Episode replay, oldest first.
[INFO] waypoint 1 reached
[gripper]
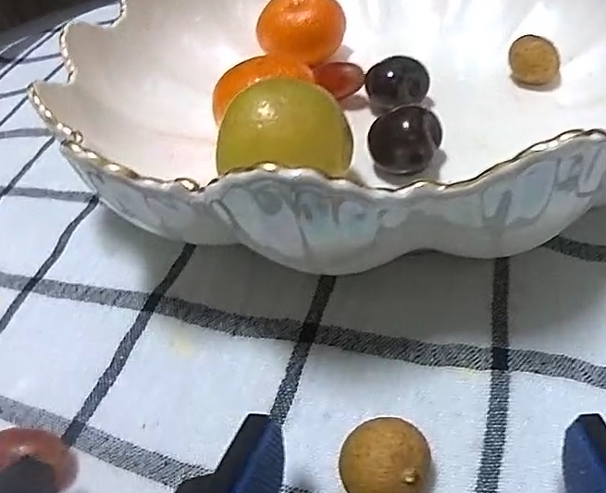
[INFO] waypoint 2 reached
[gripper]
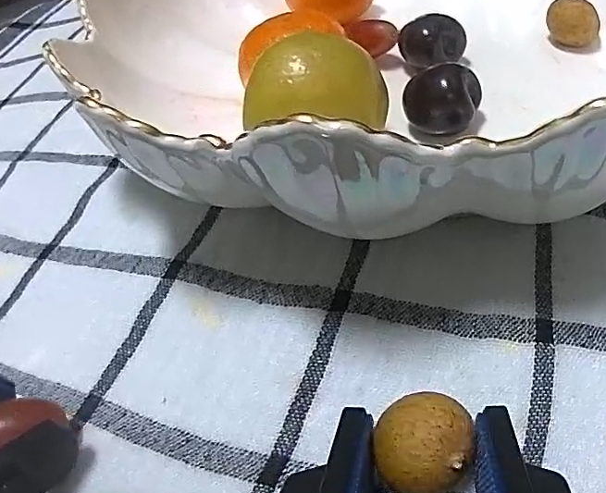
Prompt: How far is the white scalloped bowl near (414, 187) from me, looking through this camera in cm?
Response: ~12.0 cm

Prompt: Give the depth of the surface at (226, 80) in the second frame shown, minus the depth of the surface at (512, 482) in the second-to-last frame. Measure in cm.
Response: 12.4 cm

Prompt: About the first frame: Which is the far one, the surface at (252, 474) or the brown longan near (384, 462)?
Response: the brown longan near (384, 462)

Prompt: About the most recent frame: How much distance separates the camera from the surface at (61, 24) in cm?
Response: ~37.9 cm

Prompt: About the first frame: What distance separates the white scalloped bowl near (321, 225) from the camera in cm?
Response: ~13.1 cm

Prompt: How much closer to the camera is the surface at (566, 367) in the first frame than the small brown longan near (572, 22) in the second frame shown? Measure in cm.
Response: 7.4 cm

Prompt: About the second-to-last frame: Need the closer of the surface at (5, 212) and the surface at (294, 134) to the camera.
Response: the surface at (294, 134)

